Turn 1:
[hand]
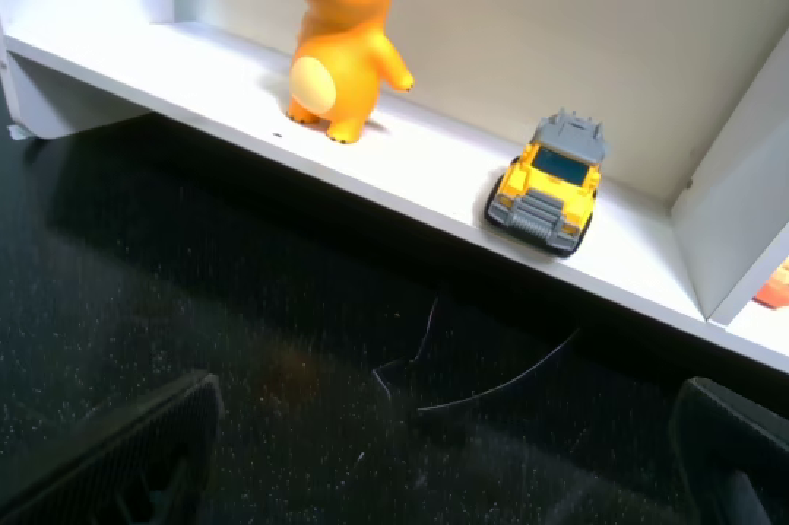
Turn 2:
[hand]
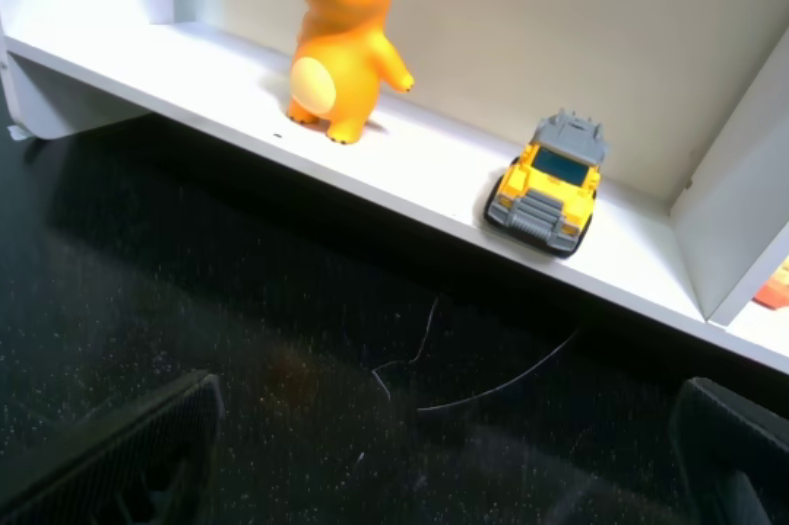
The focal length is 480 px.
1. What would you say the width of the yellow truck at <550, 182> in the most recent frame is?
0.054 m
